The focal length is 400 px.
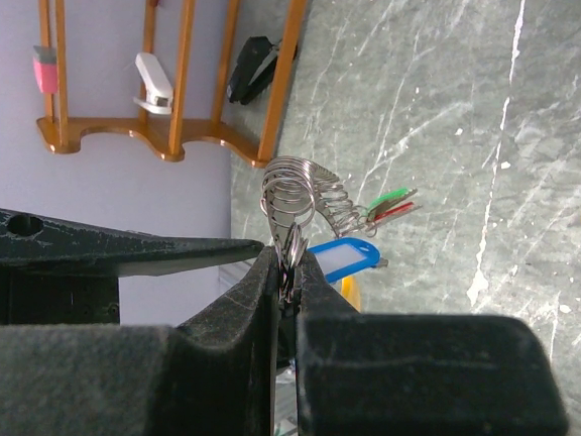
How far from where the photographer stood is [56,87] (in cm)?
51.2

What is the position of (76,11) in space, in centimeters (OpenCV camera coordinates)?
(-30.7, -29.6, 57.0)

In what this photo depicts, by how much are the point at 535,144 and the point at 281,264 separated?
318mm

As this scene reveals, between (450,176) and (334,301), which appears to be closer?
(334,301)

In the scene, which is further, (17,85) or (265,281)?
(17,85)

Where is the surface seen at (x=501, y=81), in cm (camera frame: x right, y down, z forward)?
(20.1, -13.0, 36.5)

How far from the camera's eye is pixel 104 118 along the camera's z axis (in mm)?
638

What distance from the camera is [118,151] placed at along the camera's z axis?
68.3 cm

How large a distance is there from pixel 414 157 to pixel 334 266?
32.1 cm

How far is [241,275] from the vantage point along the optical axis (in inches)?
31.40

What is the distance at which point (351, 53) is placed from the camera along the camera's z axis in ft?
1.646

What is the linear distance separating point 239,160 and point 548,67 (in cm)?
52.8

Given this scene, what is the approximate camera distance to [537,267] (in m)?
0.364

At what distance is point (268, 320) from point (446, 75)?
384 mm

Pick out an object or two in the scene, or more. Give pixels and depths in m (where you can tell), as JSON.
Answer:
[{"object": "blue key", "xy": [342, 258], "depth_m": 0.175}, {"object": "keyring", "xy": [298, 198]}]

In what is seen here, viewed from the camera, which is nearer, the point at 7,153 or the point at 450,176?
the point at 450,176

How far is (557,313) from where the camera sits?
35.6 centimetres

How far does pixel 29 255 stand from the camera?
0.416 feet
